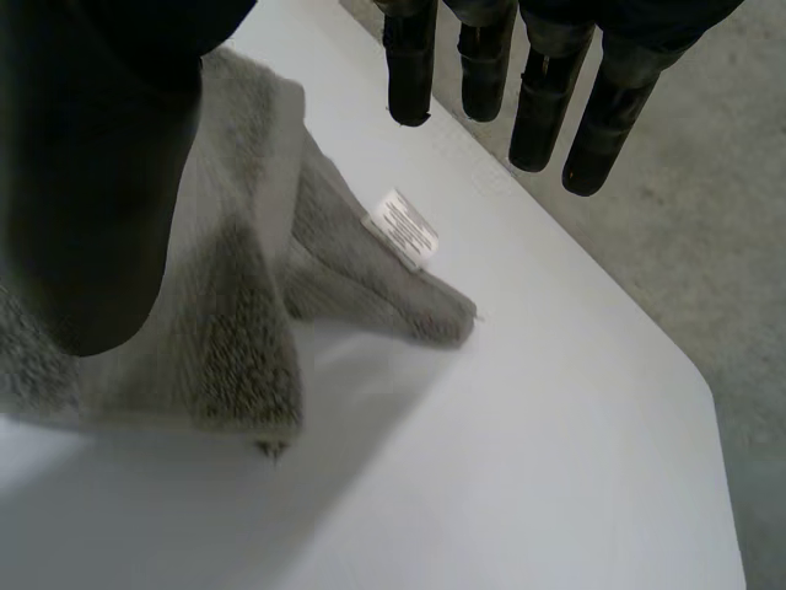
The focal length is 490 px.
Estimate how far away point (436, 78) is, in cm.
70.3
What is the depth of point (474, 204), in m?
0.506
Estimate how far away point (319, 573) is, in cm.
16.8
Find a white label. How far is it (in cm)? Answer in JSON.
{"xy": [394, 221], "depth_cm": 30.5}
